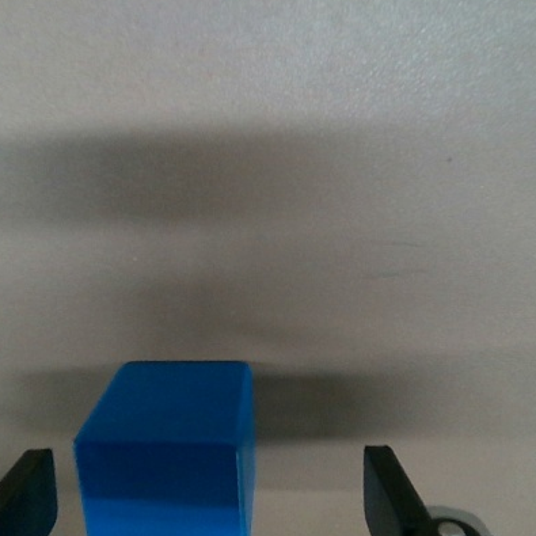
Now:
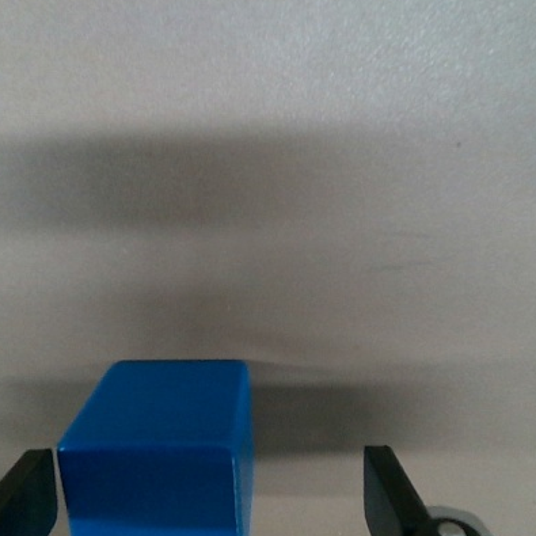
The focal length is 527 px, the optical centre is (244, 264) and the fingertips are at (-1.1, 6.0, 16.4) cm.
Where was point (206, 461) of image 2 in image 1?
[211, 456]
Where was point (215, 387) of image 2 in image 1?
[219, 387]
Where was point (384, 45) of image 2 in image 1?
[379, 68]
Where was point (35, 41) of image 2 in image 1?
[39, 43]
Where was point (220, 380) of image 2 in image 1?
[224, 380]
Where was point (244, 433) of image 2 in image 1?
[247, 429]
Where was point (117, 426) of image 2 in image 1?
[128, 419]
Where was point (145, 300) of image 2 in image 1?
[154, 298]
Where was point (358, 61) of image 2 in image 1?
[355, 82]
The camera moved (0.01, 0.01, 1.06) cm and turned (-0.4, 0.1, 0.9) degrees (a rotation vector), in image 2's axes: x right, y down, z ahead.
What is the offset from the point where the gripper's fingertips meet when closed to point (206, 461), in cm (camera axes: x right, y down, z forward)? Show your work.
Same point in image 1: (211, 456)
Lens distortion: small
Without the rotation = (211, 456) rotated by (0.4, -0.1, -0.9) degrees = (213, 452)
Shift in y = 452 − 461 = -9 px, too small to triangulate
Depth by eye ≈ 13.4 cm
Right of the camera = (x − centre x) × depth / focal length = (206 − 244) × 13.4 / 527 = -1.0 cm
Down from the camera = (y − centre y) × depth / focal length = (461 − 264) × 13.4 / 527 = 5.0 cm
Offset = (right, down, depth) − fingertips = (-1.0, 5.0, 13.4) − (-1.1, 6.0, 16.4) = (0.1, -1.0, -3.0) cm
Would closing now pinch that exact spot? maybe
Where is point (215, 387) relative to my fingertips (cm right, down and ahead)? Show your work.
Same point in image 1: (219, 387)
Lens distortion: small
Without the rotation = (219, 387) rotated by (0.4, -0.1, -0.9) degrees = (220, 384)
Shift in x = 220 − 215 = 5 px, too small to triangulate
Depth by eye ≈ 16.3 cm
Right of the camera = (x − centre x) × depth / focal length = (215 − 244) × 16.3 / 527 = -0.9 cm
Down from the camera = (y − centre y) × depth / focal length = (387 − 264) × 16.3 / 527 = 3.8 cm
Offset = (right, down, depth) − fingertips = (-0.9, 3.8, 16.3) − (-1.1, 6.0, 16.4) = (0.2, -2.2, -0.1) cm
Would closing now pinch that exact spot? no
